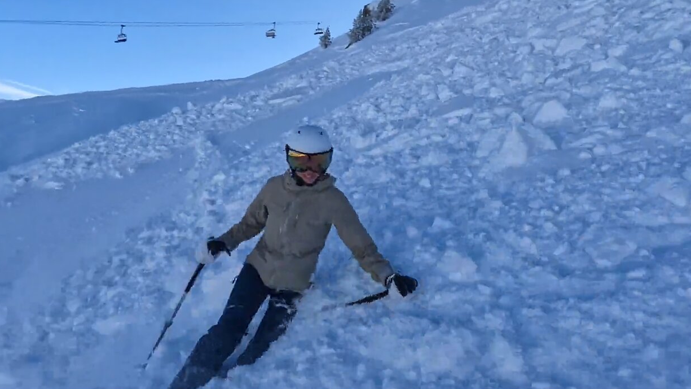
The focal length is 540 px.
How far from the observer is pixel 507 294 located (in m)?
3.89

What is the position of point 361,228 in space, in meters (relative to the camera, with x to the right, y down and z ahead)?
(0.12, 0.25, 4.00)

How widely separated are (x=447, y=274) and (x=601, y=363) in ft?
4.59

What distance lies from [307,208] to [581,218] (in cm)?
257

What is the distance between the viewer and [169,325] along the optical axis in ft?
12.6

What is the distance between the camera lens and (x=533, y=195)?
217 inches

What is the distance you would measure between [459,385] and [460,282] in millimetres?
1187

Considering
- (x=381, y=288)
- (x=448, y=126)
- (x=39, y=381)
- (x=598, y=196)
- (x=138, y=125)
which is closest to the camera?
(x=39, y=381)

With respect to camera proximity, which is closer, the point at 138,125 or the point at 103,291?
the point at 103,291

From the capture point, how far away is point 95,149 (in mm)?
9781

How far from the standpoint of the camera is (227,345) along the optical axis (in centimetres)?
346

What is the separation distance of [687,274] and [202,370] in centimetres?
333

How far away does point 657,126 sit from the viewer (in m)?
6.43

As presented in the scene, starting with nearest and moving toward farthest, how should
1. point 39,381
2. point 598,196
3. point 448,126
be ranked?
1. point 39,381
2. point 598,196
3. point 448,126

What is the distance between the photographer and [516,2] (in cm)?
1702

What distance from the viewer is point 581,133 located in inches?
267

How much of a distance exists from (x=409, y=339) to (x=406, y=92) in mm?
7792

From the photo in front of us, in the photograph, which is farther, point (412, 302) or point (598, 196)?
point (598, 196)

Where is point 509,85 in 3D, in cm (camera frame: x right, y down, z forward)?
(282, -187, 938)

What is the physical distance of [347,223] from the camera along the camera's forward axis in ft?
13.0

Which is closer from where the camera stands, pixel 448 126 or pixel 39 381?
pixel 39 381

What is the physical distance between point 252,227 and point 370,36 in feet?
60.8

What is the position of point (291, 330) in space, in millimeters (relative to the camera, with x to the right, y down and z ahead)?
(-378, 943, 3786)
